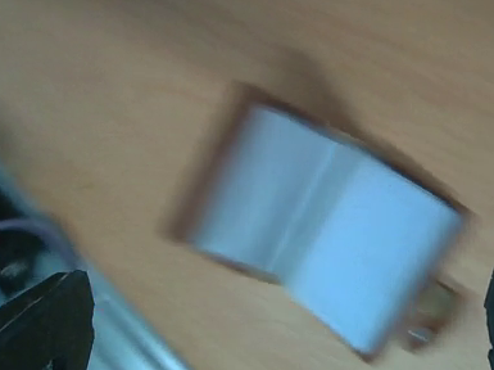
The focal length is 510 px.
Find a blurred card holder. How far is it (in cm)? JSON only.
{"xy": [327, 226], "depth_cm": 29.5}
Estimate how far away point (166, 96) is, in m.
0.392
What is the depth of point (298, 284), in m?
0.299
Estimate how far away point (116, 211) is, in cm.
40.3
